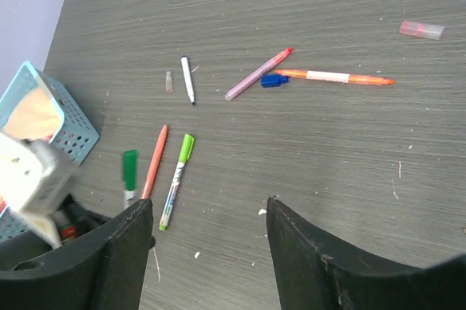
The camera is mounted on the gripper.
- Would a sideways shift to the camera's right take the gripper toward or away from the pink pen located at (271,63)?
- toward
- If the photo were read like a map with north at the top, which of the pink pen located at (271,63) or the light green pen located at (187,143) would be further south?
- the light green pen
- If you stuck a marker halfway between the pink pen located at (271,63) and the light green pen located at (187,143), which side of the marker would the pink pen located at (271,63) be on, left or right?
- right
